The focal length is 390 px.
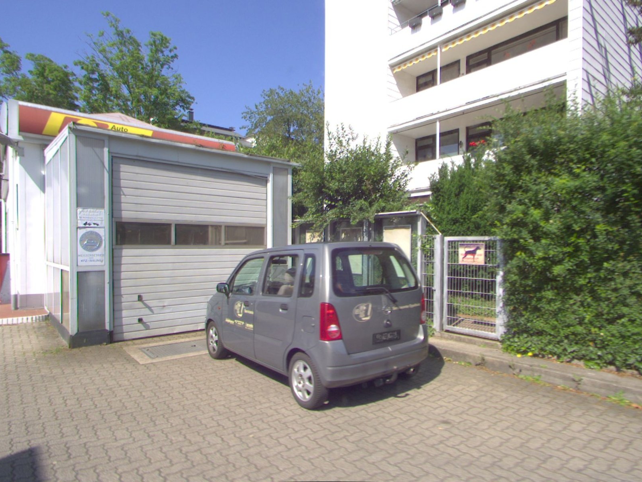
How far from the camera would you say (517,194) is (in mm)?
5060

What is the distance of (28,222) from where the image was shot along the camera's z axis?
882 cm

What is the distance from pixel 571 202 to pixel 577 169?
380 mm

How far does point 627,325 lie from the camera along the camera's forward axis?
14.1ft

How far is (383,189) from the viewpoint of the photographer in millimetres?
7245

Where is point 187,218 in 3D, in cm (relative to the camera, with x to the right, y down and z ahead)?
(-252, -40, 744)

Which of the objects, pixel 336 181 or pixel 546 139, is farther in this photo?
pixel 336 181

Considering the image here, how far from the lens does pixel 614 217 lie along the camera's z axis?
162 inches

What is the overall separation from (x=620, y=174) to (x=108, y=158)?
278 inches

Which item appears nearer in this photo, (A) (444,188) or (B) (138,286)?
(B) (138,286)

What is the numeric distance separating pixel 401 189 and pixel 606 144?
11.9 feet

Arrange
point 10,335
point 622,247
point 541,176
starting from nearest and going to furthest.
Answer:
1. point 622,247
2. point 541,176
3. point 10,335

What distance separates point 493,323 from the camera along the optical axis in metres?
6.82

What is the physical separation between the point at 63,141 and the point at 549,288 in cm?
779

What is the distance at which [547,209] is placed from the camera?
4.58 metres

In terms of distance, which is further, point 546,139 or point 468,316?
point 468,316

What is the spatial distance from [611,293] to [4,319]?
10275 millimetres

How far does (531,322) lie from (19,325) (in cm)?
896

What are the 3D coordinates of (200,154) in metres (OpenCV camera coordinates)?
(-2.30, -1.59, 7.56)

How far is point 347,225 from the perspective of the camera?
7967 millimetres

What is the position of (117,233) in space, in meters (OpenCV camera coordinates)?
(-3.44, -0.11, 6.70)

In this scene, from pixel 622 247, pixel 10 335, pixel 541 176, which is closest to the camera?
pixel 622 247

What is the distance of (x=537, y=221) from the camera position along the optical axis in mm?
4518
